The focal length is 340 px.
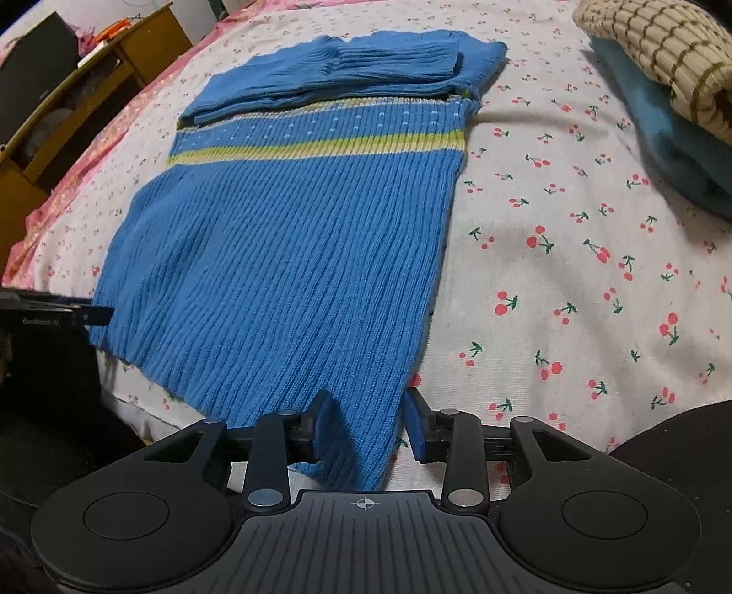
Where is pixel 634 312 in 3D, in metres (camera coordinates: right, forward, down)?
(0.147, 0.145, -0.001)

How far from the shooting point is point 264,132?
28.3 cm

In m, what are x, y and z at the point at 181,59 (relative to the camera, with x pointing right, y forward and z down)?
(-0.544, 0.676, -0.750)

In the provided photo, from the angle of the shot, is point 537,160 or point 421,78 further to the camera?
point 421,78

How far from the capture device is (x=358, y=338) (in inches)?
7.01

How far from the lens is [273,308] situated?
0.649 feet

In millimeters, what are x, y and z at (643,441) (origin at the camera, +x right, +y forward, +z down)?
(134, 117, 61)

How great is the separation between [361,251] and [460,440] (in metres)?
0.141

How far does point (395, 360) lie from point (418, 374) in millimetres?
14

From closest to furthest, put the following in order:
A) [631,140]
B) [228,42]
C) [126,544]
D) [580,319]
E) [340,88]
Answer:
[126,544], [580,319], [631,140], [340,88], [228,42]

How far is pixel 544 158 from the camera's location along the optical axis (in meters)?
0.204

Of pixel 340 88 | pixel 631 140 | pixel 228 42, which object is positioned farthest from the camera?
pixel 228 42

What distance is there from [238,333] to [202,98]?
0.340 meters

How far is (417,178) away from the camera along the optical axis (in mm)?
209

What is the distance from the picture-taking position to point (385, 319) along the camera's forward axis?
178mm

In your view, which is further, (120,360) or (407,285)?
(120,360)

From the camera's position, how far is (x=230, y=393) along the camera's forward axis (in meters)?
0.182

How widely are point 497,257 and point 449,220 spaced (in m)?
0.038

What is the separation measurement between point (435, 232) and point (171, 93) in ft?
2.210

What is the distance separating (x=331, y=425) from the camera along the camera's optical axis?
0.158m

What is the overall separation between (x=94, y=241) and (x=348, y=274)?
36.8cm

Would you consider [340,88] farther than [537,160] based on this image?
Yes

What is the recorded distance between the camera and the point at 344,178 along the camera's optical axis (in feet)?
0.749
